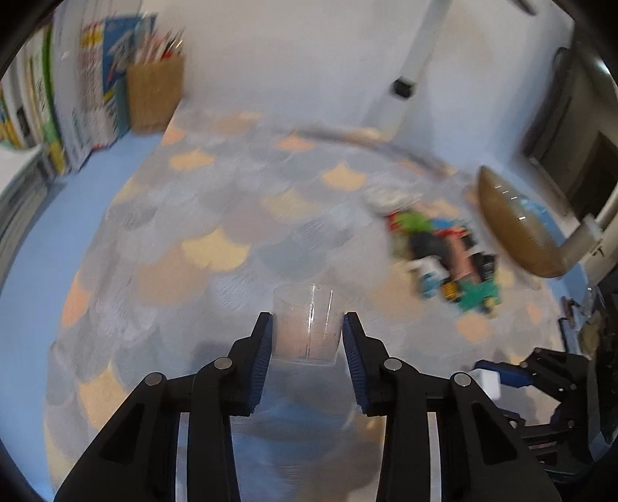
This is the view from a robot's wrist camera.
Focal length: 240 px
Question: Can you tell me whether pixel 488,151 or pixel 397,302 is closer to the camera?
A. pixel 397,302 B. pixel 488,151
Answer: A. pixel 397,302

Question: Check whether pixel 222,363 lies at a greater depth than pixel 313,247.
A. Yes B. No
Answer: B. No

Question: Taking 20 centimetres as the threshold, is pixel 259,443 beyond it from the camera?
A. No B. Yes
Answer: A. No

